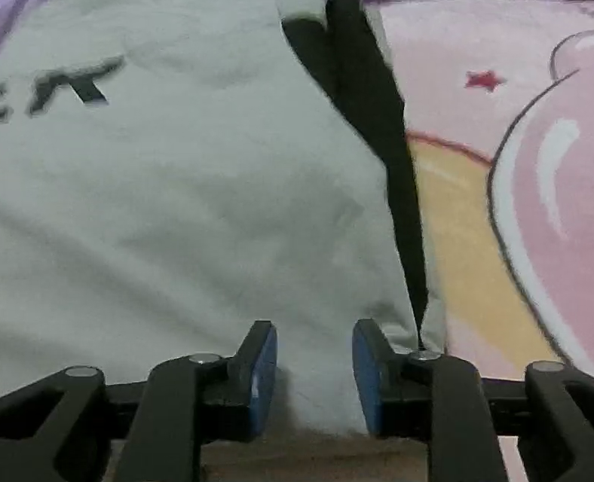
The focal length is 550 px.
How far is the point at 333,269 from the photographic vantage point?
18.2 centimetres

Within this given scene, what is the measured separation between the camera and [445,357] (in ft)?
0.317

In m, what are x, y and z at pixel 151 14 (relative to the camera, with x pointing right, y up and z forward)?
(-0.095, 0.145, 0.332)

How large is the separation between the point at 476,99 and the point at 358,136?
130 mm

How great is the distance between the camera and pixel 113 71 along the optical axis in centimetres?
28.9

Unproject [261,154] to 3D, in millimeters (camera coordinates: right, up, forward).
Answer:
(-14, 34, 219)

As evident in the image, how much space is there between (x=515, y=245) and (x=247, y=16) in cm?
19.4

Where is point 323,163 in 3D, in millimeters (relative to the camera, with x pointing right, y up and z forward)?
(10, 29, 211)

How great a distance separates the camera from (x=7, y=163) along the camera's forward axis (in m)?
0.242

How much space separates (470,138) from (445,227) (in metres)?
0.072

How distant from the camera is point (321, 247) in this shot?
0.618ft

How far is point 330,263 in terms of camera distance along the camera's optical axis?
0.184 metres

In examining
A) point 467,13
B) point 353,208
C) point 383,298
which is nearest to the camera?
point 383,298

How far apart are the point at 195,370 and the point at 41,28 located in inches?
13.96

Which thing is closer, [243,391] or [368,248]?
[243,391]

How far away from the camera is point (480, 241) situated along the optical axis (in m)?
0.228

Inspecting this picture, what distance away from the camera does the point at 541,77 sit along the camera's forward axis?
1.053 feet

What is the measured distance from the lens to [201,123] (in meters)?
0.238

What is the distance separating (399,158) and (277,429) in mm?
115

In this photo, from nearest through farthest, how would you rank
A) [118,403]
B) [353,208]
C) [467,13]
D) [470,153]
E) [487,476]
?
1. [487,476]
2. [118,403]
3. [353,208]
4. [470,153]
5. [467,13]

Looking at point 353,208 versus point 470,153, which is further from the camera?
point 470,153

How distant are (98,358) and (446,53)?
30.3 centimetres

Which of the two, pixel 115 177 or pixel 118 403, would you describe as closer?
pixel 118 403
